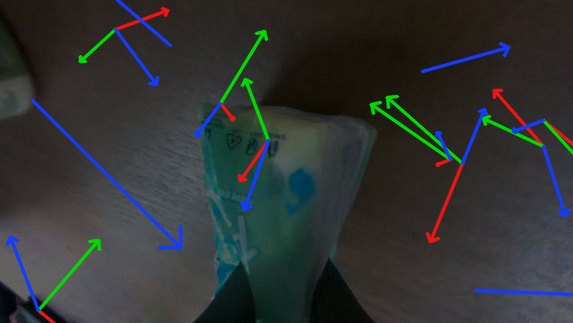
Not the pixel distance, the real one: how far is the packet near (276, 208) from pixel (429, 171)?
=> Roughly 0.054 m.
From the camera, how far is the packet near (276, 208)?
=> Roughly 0.069 m.
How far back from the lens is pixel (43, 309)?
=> Roughly 0.464 m.
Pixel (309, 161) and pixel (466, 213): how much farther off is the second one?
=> Roughly 0.028 m.
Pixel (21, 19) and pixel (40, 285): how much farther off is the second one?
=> Roughly 0.266 m.
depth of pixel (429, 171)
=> Roughly 0.093 m.
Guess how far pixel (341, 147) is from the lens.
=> Roughly 0.068 m.
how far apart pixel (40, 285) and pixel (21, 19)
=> Roughly 0.430 m.
